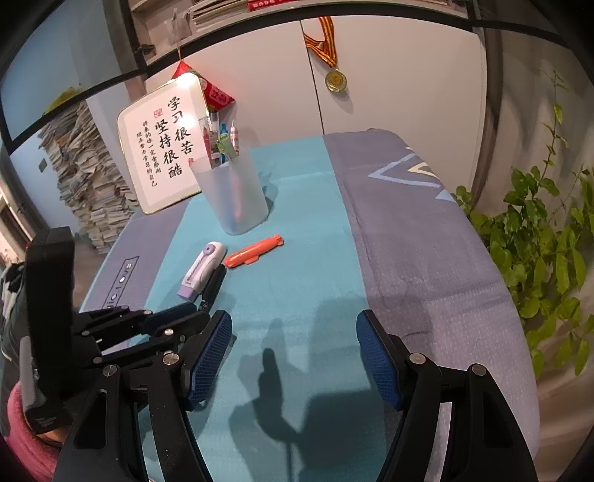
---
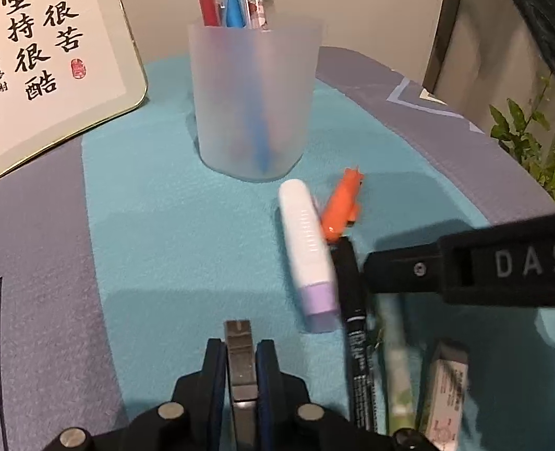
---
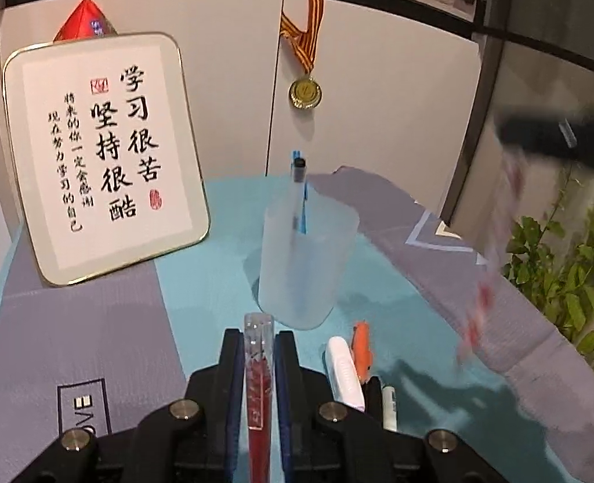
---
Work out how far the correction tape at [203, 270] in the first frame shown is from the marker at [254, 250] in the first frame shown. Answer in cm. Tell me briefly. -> Somewhere around 6.1 centimetres.
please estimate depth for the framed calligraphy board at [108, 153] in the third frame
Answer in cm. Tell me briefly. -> Around 30.5 centimetres.
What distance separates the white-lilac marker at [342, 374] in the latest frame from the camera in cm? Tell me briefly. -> Around 24.2 centimetres.
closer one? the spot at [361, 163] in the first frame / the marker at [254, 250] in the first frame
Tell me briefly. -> Should be the marker at [254, 250] in the first frame.
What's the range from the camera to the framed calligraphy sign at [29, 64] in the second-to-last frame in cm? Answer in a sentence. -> The framed calligraphy sign at [29, 64] in the second-to-last frame sits about 18.5 centimetres away.
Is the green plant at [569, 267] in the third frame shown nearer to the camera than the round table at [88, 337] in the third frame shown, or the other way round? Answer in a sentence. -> The round table is nearer.
